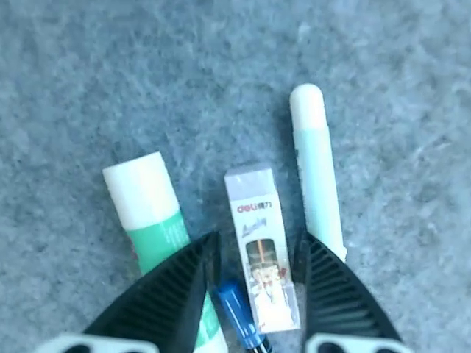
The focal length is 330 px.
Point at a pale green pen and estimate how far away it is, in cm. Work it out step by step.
Pixel: (316, 172)
Edge pixels: (298, 176), (334, 171)
Size in pixels = sqrt((334 - 298)^2 + (176 - 171)^2) = 36 px
True size: about 1.2 cm
Depth = focal length * true size / size in pixels = 330 * 1.2 / 36 = 11.0 cm
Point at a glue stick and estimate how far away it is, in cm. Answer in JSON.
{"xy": [151, 209], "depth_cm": 10.4}
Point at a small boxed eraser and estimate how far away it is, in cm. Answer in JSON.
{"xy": [260, 243], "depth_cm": 11.0}
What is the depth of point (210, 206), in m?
0.12
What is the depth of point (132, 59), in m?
0.11
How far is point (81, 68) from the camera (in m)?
0.11
